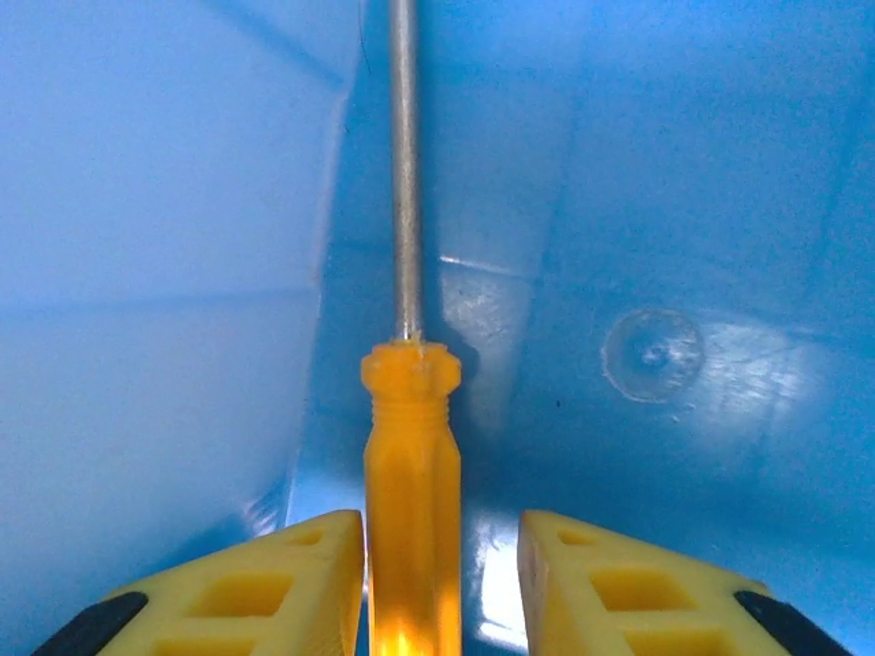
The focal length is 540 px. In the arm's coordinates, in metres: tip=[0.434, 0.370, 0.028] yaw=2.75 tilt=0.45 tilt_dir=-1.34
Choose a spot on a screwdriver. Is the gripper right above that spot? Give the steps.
Screwdriver: pixel (412, 375)
Going straight down, the gripper lands at: (441, 536)
Gap right in the image ~ -0.002 m
Gap up in the image ~ 0.029 m
Image right, in the arm's axes = (cos(yaw), sin(yaw)) = (cos(2.75), sin(2.75)) = (-0.924, 0.382)
Image up, in the arm's axes = (-sin(yaw), cos(yaw)) = (-0.382, -0.924)
Move = gap right * image right + gap up * image up = -0.002 * (-0.924, 0.382) + 0.029 * (-0.382, -0.924) = (-0.009, -0.028) m
Target = tip + move = (0.434, 0.370) + (-0.009, -0.028) = (0.425, 0.342) m
Distance to move = sqrt((-0.009)**2 + (-0.028)**2) = 0.029 m
Lined up (within 0.02 m)? 0.029 >= 0.02, so no
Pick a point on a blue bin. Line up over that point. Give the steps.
Blue bin: pixel (648, 170)
Going straight down, the gripper lands at: (441, 536)
Gap right in the image ~ 0.033 m
Gap up in the image ~ 0.062 m
Image right, in the arm's axes = (cos(yaw), sin(yaw)) = (cos(2.75), sin(2.75)) = (-0.924, 0.382)
Image up, in the arm's axes = (-sin(yaw), cos(yaw)) = (-0.382, -0.924)
Move = gap right * image right + gap up * image up = 0.033 * (-0.924, 0.382) + 0.062 * (-0.382, -0.924) = (-0.054, -0.045) m
Target = tip + move = (0.434, 0.370) + (-0.054, -0.045) = (0.380, 0.325) m
Distance to move = sqrt((-0.054)**2 + (-0.045)**2) = 0.070 m
Already lined up (within 0.02 m)? 0.070 >= 0.02, so no
